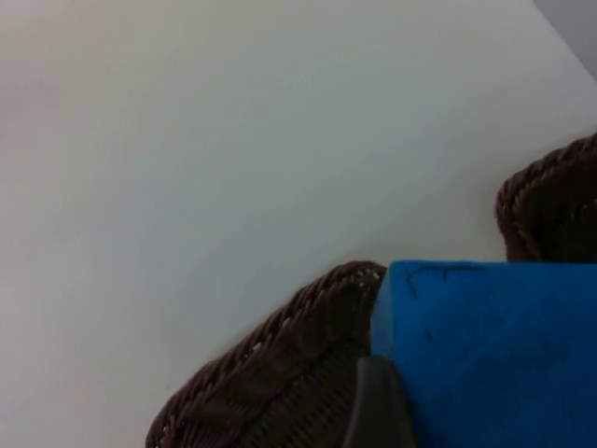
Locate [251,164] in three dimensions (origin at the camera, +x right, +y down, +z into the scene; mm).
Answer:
(-37, -60, 451)

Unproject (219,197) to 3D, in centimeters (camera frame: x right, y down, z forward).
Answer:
(-6.0, -3.3, 44.1)

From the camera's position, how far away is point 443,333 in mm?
114

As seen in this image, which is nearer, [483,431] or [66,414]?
[483,431]

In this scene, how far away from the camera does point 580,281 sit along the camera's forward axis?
0.393 feet

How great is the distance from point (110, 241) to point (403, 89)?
268mm

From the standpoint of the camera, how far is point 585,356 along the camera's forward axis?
0.112 m

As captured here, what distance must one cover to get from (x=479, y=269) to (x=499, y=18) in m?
0.461

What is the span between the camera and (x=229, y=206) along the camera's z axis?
43.9cm

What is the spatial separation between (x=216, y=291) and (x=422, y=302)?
1.023 feet

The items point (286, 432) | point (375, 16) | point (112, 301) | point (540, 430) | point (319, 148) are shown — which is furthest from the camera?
point (375, 16)

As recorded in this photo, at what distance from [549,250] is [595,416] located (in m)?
0.350

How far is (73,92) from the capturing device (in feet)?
1.502

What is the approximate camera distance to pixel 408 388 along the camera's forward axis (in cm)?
10.8

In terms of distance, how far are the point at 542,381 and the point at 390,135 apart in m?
0.377

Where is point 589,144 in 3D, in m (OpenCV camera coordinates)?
(0.203, -0.067, 0.400)

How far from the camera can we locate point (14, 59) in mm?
462

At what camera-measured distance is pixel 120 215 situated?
430 mm

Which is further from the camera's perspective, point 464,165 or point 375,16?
point 375,16

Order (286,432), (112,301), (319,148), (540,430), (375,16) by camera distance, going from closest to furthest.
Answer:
1. (540,430)
2. (286,432)
3. (112,301)
4. (319,148)
5. (375,16)

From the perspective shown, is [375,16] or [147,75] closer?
[147,75]

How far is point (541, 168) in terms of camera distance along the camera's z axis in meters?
0.388

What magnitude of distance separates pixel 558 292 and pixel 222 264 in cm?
32.5
